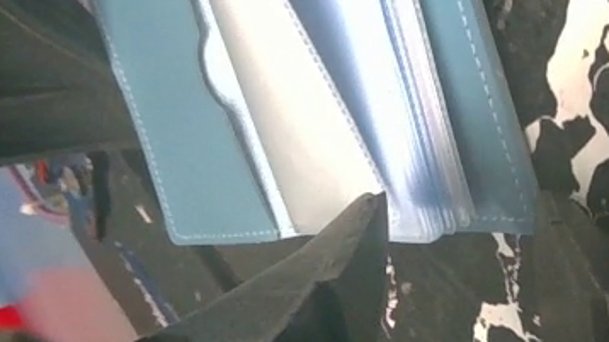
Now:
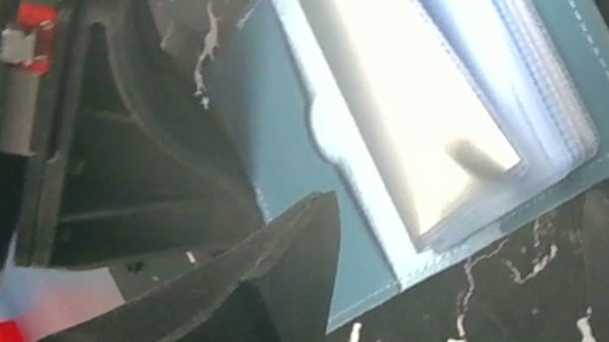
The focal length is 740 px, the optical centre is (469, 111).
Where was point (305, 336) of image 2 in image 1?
on the gripper
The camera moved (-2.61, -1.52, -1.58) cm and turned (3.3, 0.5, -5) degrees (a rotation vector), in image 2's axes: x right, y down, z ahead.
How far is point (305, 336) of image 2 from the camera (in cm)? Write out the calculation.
In image 1: it moves with the camera, so can't triangulate
Estimated depth ≈ 11.9 cm
